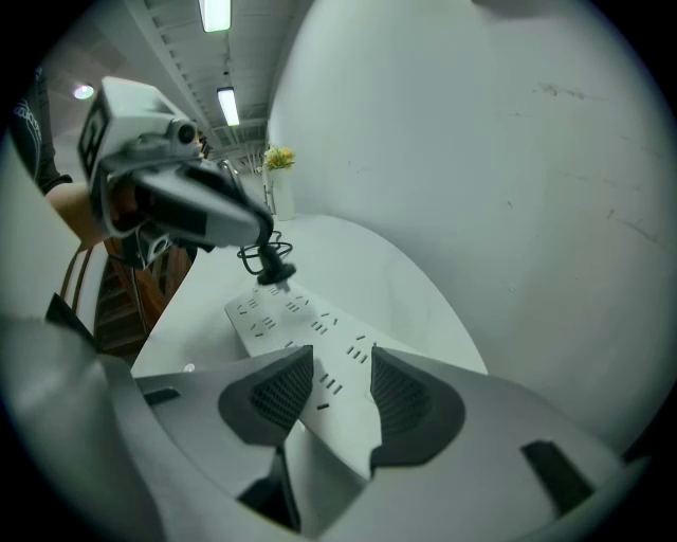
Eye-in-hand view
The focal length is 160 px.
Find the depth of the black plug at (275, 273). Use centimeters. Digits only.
12.5
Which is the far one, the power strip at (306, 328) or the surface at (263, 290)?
surface at (263, 290)
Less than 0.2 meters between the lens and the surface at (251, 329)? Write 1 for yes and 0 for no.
1
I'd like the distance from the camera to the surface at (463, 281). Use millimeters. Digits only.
275
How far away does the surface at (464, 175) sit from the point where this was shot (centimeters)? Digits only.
21.9
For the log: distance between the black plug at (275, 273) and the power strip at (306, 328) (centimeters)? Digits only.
5.7
